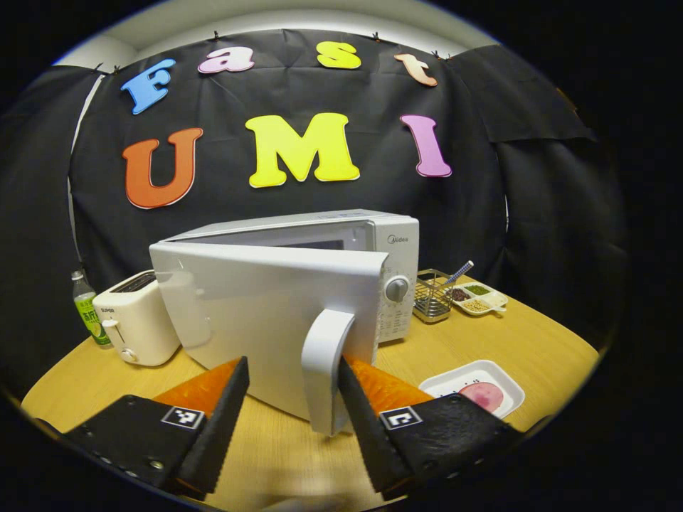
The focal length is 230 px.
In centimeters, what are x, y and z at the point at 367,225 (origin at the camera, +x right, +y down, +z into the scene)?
(3.6, -4.6, 30.7)

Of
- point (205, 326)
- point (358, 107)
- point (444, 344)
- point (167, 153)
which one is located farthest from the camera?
point (358, 107)

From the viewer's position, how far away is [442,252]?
31.83 inches

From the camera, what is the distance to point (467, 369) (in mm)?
271

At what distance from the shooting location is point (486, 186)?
0.793 metres

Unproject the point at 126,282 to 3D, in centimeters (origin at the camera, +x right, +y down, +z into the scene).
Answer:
(-42.1, 6.1, 29.7)

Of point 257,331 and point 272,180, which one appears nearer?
point 257,331

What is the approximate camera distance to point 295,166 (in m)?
0.650

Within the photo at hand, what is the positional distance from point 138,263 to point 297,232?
61.7cm

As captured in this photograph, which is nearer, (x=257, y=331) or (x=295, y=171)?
(x=257, y=331)

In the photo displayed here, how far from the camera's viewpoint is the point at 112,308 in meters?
0.209

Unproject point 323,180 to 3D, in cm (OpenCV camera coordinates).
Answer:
(-5.0, -26.9, 68.4)

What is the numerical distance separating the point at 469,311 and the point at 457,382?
0.222 metres

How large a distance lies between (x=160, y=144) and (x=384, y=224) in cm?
74.8

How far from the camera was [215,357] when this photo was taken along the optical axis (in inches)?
8.88

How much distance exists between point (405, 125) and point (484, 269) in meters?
0.732

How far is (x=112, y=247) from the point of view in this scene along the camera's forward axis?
1.498 ft

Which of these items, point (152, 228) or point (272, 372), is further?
point (152, 228)

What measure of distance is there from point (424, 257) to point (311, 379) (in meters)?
0.753

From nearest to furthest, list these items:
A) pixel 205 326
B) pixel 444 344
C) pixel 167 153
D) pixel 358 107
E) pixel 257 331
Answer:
pixel 257 331 → pixel 205 326 → pixel 444 344 → pixel 167 153 → pixel 358 107

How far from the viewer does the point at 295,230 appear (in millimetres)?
298

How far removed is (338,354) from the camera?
0.117m

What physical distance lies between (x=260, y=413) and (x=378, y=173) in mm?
775
